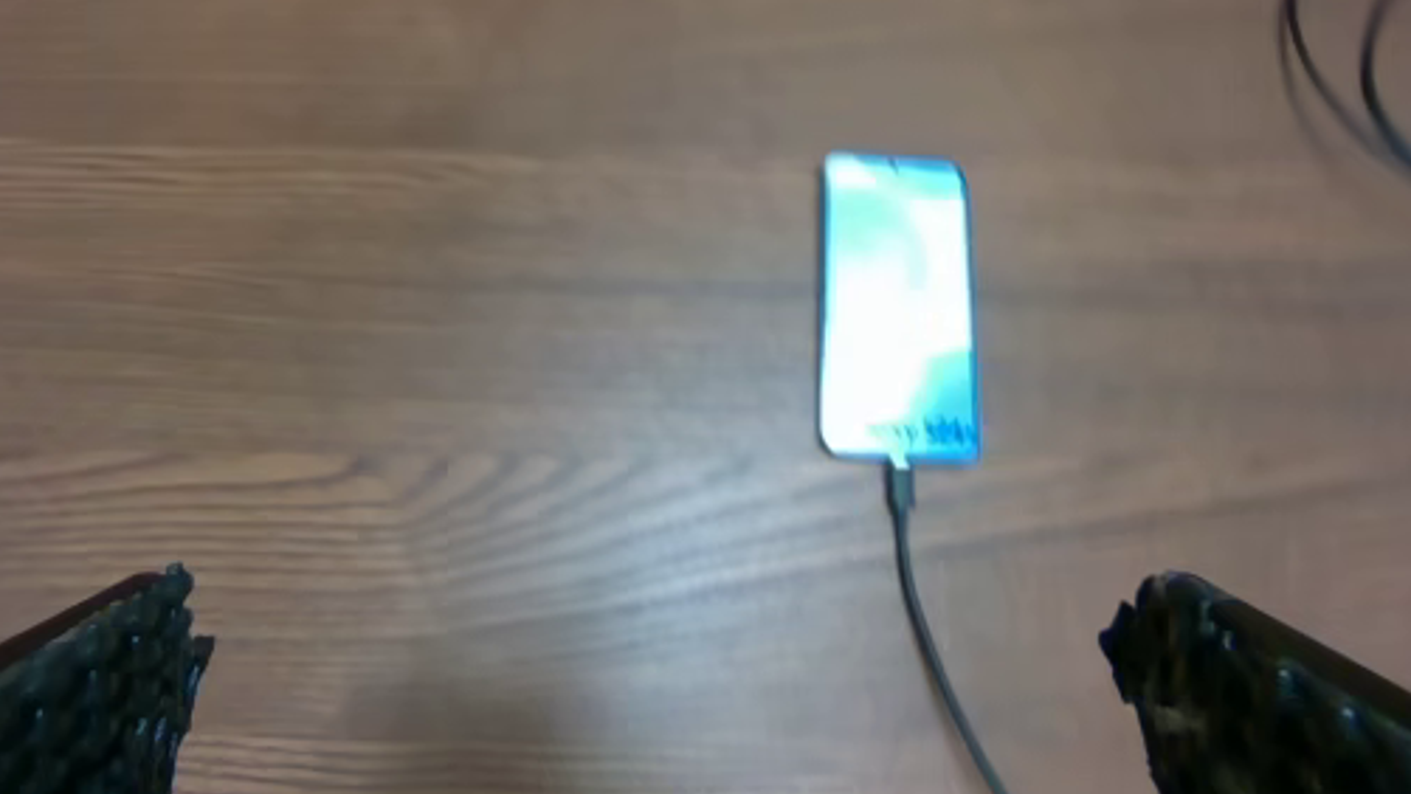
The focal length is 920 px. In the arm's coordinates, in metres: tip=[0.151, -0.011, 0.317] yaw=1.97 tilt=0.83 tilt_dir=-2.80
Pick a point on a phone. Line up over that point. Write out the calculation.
Phone: at (899, 356)
Going straight down, the gripper lands at: (573, 648)
Gap right in the picture ≈ 0.154 m
Gap up in the picture ≈ 0.137 m
Picture right, in the arm's axes = (cos(yaw), sin(yaw)) = (cos(1.97), sin(1.97)) = (-0.389, 0.921)
Picture up, in the arm's axes = (-sin(yaw), cos(yaw)) = (-0.921, -0.389)
Move = gap right × picture right + gap up × picture up = 0.154 × (-0.389, 0.921) + 0.137 × (-0.921, -0.389) = (-0.186, 0.089) m
Target = tip + move = (0.151, -0.011) + (-0.186, 0.089) = (-0.035, 0.078) m
Distance to move = √((-0.186)² + 0.089²) = 0.206 m
Lined up before the move (within 0.02 m)? 0.206 ≥ 0.02, so no
